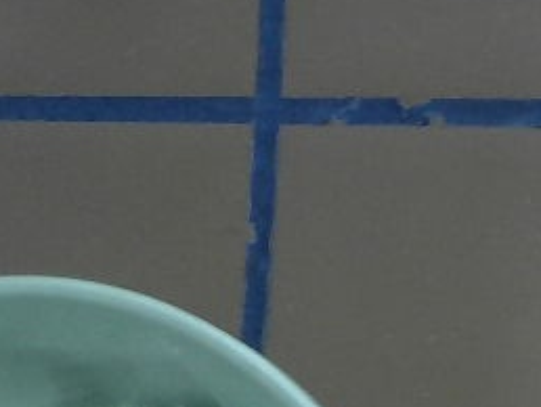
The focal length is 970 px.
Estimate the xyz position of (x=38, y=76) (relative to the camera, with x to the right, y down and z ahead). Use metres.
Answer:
(-0.087, -0.048, 0.375)

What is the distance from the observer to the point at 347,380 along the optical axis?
33.5 cm

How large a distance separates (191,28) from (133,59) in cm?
2.5

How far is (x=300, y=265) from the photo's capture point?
343mm

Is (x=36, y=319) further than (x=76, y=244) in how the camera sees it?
No

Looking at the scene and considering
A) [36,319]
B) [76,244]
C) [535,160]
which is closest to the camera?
[36,319]

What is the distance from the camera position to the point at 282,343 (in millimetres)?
342

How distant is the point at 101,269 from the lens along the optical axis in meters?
0.36

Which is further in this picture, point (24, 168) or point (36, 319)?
point (24, 168)

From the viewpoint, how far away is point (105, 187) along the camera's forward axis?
1.195 ft

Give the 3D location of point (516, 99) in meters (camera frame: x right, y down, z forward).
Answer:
(0.085, -0.036, 0.327)

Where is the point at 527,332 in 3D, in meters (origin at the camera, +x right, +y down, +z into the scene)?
(0.086, 0.043, 0.321)

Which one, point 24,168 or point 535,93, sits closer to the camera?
point 535,93

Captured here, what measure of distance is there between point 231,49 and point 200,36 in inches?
0.52

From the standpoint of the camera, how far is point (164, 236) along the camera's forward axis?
0.36 m

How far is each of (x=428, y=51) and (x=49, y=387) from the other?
0.19m

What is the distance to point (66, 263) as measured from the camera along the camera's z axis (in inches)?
14.40

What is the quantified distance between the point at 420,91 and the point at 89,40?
127mm

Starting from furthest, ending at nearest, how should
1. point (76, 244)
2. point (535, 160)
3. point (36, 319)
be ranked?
point (76, 244) > point (535, 160) > point (36, 319)

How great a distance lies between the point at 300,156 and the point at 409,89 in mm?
45

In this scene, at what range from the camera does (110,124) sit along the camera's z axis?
36.6cm

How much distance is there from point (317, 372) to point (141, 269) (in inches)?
2.94

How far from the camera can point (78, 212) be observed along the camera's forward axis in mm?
366
